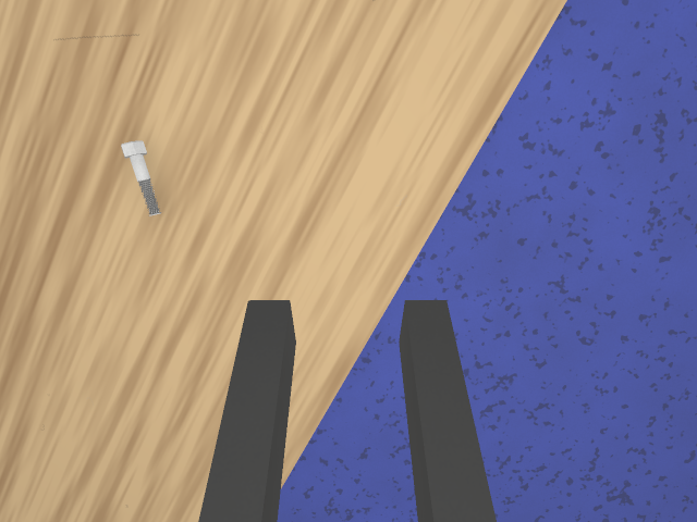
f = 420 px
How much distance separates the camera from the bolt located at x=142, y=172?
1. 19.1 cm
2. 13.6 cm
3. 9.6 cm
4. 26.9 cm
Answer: 1
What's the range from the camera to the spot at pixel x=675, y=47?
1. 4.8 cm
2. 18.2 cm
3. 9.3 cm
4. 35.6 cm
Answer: 2
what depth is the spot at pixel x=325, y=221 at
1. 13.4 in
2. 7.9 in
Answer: 2
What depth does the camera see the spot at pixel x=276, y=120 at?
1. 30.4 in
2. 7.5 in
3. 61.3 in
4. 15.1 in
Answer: 2
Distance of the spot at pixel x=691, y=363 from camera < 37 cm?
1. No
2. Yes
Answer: 2
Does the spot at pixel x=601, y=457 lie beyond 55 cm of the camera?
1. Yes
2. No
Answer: 2
